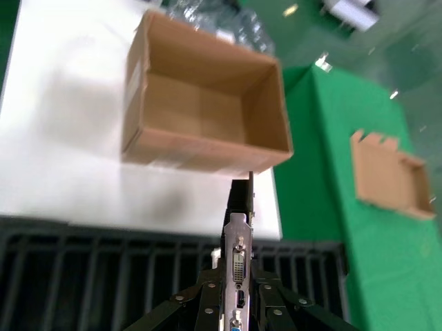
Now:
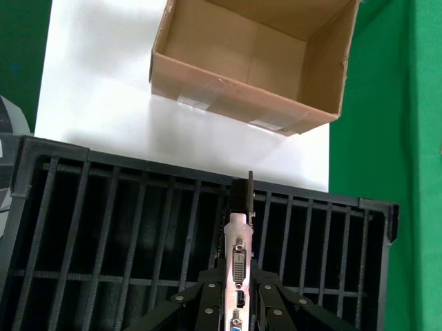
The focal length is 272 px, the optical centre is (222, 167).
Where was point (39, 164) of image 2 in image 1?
[8, 245]
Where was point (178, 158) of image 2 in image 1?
[144, 224]
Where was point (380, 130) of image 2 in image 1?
[309, 181]
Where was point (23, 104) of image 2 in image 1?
out of view
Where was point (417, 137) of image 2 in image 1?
[339, 185]
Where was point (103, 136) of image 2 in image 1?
[64, 208]
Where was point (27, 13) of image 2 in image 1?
out of view
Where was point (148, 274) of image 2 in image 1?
out of view
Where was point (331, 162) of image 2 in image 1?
hidden
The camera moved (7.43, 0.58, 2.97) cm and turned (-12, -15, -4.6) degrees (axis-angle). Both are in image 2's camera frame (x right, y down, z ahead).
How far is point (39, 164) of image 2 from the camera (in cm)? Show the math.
In image 1: (8, 245)
Lens distortion: small
Without the rotation = (8, 245) rotated by (12, 15, 4.6) degrees = (107, 167)
Disparity in x = 107 - 39 = 68 px
Pixels from centre = 107 - 222 = -115 px
Depth = (focal length * move right - pixels from centre * move ahead) / disparity = (272 * 7.43 - (-115) * 2.97) / 68 = (2020.96 - (-341.55)) / 68 = 2362.51 / 68 = 34.7 cm
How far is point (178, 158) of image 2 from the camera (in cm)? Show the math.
In image 1: (144, 224)
Lens distortion: small
Without the rotation = (144, 224) rotated by (12, 15, 4.6) degrees = (216, 162)
Disparity in x = 216 - 178 = 38 px
Pixels from centre = 216 - 222 = -6 px
Depth = (focal length * move right - pixels from centre * move ahead) / disparity = (272 * 7.43 - (-6) * 2.97) / 38 = (2020.96 - (-17.82)) / 38 = 2038.78 / 38 = 53.7 cm
